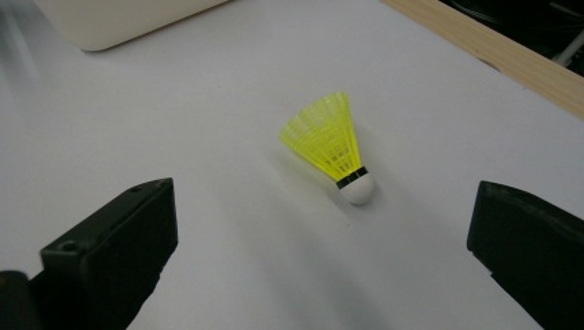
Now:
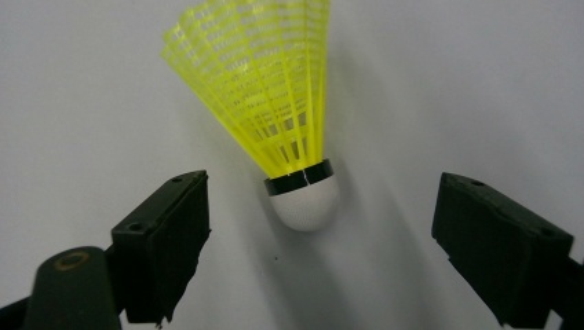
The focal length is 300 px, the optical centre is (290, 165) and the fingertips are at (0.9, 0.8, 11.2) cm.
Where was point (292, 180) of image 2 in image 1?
[348, 178]
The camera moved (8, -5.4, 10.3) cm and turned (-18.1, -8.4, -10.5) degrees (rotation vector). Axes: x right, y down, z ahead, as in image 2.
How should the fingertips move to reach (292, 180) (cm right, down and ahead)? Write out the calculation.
In image 1: (348, 178)
Lens distortion: small
Corrected for the turn = (348, 178) rotated by (18.1, 8.4, 10.5) degrees = (404, 96)
Disparity in x = 404 − 292 = 112 px
Pixels from centre = 404 − 290 = 114 px
Depth = (focal length × move right − pixels from centre × move ahead) / disparity = (300 × 8 − 114 × 10.3) / 112 = (2400 − 1174.2) / 112 = 1225.8 / 112 = 10.9 cm
Right of the camera = (x − centre x) × depth / focal length = (292 − 290) × 10.9 / 300 = 0.1 cm
Down from the camera = (y − centre y) × depth / focal length = (180 − 165) × 10.9 / 300 = 0.5 cm
From the fingertips = (right, down, depth) − fingertips = (0.1, 0.5, 10.9) − (0.9, 0.8, 11.2) = (-0.8, -0.3, -0.3) cm
Between the fingers? yes
